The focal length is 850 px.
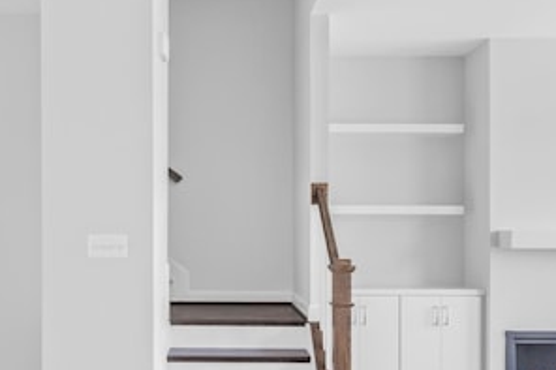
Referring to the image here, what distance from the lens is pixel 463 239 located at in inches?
261

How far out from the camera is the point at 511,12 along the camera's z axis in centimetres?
542

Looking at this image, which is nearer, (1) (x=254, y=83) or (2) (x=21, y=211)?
(2) (x=21, y=211)

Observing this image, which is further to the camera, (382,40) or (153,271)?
(382,40)

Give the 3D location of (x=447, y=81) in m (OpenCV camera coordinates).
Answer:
(1.30, -0.78, 6.67)

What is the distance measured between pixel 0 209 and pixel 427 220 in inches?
127

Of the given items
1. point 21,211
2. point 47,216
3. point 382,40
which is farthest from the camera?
point 382,40

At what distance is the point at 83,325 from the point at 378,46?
3197 millimetres

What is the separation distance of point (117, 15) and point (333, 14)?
1629 millimetres

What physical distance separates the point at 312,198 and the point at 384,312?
1.48m

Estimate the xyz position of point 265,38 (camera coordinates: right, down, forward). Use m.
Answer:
(-0.10, -1.14, 6.83)

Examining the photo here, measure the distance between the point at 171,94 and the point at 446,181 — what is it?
2.24 meters

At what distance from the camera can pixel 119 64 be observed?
424 centimetres

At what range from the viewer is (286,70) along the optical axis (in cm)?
681

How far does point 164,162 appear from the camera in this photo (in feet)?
16.0

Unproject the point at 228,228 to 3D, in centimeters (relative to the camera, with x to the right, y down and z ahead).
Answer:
(-39, 34, 664)

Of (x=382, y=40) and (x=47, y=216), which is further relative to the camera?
(x=382, y=40)

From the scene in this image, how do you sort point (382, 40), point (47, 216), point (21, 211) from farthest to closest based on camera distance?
point (382, 40) > point (21, 211) > point (47, 216)

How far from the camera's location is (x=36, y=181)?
203 inches

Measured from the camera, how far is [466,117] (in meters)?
6.58

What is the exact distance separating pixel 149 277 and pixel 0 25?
2061 millimetres

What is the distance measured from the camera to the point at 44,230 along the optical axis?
4153 mm

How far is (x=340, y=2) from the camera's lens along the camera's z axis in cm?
514
